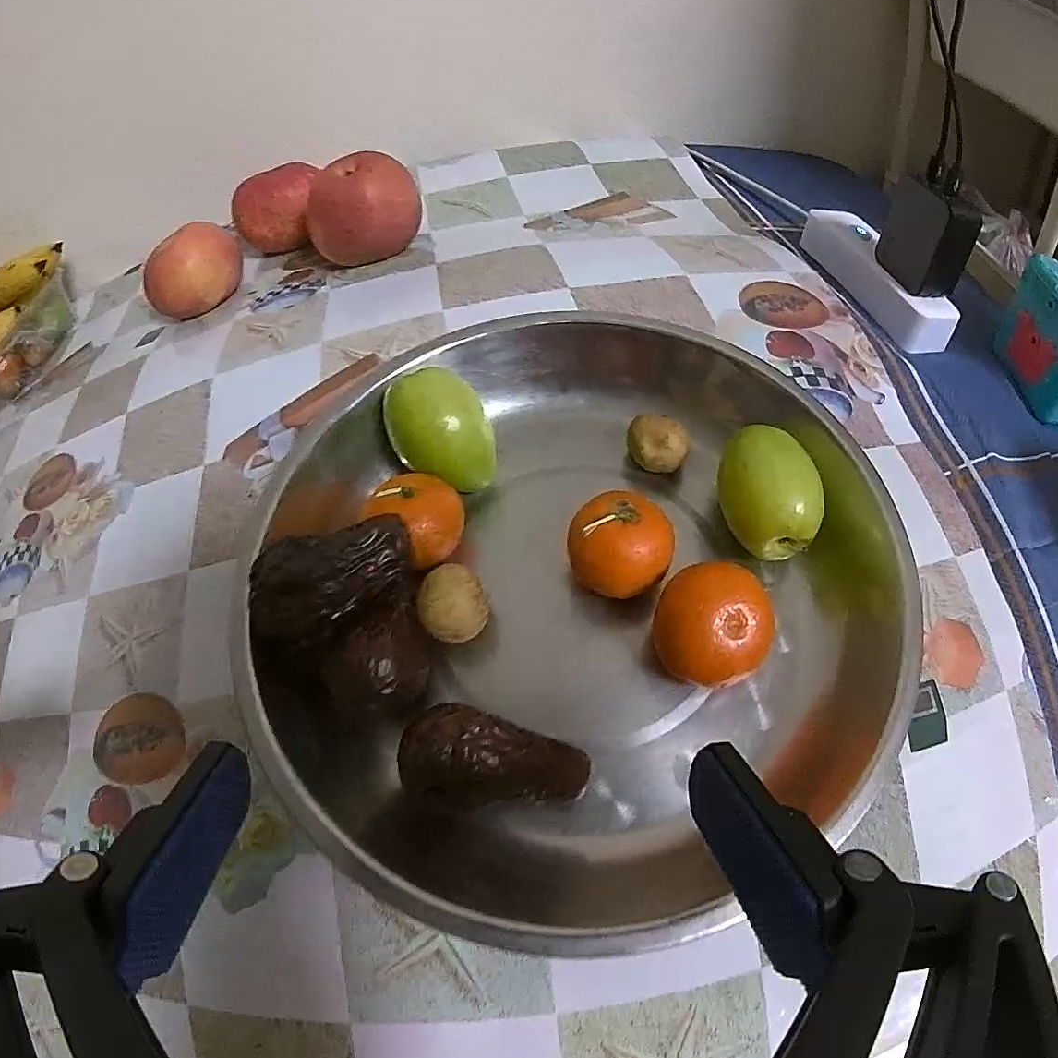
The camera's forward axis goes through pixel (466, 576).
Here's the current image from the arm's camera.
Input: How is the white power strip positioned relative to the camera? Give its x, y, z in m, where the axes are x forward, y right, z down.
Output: (0.239, 0.227, -0.212)
